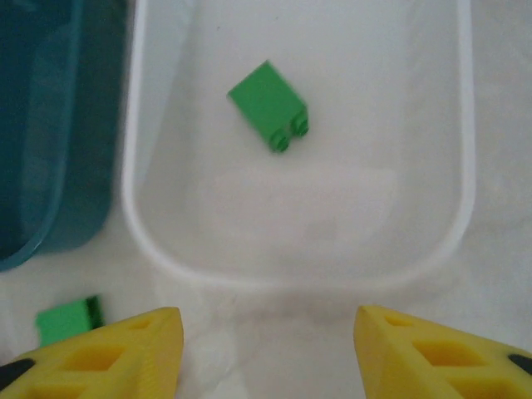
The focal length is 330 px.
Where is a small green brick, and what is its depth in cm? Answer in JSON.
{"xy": [268, 105], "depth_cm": 18.8}
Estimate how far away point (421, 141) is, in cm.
18.8
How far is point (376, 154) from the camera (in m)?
0.207
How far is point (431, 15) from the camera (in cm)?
17.7
